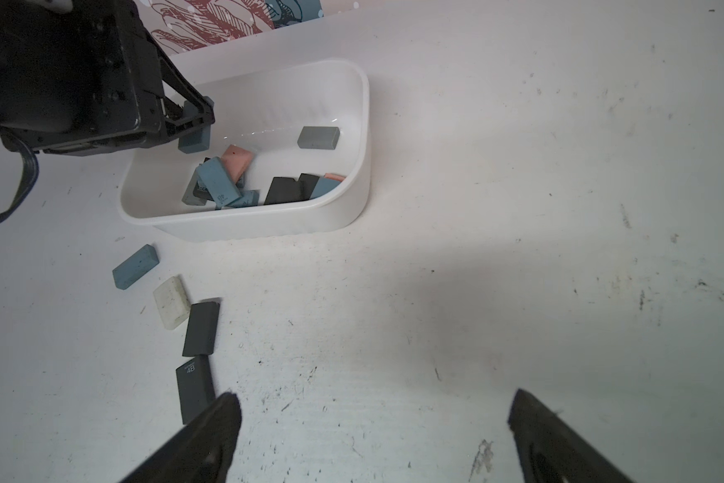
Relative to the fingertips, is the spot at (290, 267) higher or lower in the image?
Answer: higher
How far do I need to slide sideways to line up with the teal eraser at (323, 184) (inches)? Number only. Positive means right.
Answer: -2.0
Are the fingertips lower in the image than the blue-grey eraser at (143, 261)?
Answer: yes
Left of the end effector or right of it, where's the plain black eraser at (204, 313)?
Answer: left
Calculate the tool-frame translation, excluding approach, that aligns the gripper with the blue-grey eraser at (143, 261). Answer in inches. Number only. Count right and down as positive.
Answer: -9.9, 2.4
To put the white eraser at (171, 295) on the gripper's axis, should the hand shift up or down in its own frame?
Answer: down
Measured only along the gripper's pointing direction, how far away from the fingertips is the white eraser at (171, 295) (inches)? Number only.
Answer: 6.5
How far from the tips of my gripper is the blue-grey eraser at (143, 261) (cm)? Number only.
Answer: 32.8
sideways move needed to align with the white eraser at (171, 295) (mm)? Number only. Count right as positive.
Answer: -202
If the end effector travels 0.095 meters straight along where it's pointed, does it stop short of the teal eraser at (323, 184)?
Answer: yes
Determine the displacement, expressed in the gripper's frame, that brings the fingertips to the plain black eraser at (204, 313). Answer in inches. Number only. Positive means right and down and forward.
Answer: -6.3, 3.2, 5.7
